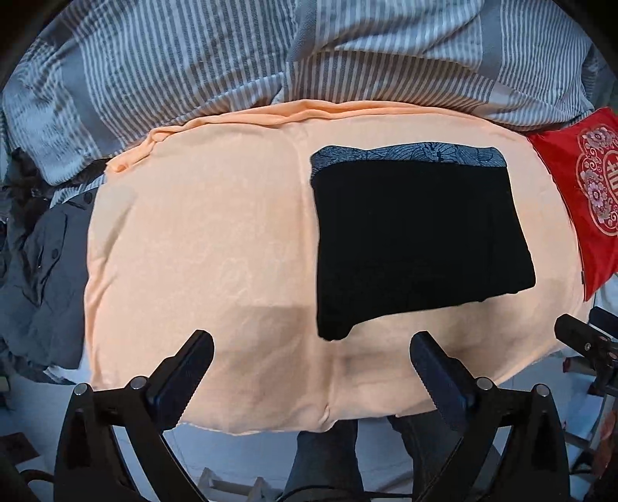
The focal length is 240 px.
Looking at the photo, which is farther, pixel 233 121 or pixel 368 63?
pixel 233 121

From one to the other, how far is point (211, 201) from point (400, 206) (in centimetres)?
24.6

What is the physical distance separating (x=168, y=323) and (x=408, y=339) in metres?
0.307

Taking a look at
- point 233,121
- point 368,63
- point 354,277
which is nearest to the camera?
point 354,277

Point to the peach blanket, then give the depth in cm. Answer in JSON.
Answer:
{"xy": [201, 239], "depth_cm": 29.3}

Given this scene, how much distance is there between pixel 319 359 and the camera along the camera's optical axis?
0.905ft

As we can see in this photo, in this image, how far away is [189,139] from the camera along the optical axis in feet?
1.070

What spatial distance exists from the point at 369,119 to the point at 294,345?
36.4 cm

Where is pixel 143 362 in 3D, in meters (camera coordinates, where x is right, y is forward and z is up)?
(-0.243, 0.257, -0.147)

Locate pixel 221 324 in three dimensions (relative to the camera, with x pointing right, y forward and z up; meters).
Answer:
(-0.112, 0.271, -0.079)

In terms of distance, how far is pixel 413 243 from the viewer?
8.59 inches

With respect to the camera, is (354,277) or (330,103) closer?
(354,277)

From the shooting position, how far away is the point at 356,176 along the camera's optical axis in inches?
9.38

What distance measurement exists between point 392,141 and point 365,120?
0.060 m

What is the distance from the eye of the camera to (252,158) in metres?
0.329

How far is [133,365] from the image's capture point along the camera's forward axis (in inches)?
10.06

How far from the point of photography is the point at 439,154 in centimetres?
22.9

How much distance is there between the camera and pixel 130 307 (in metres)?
0.270
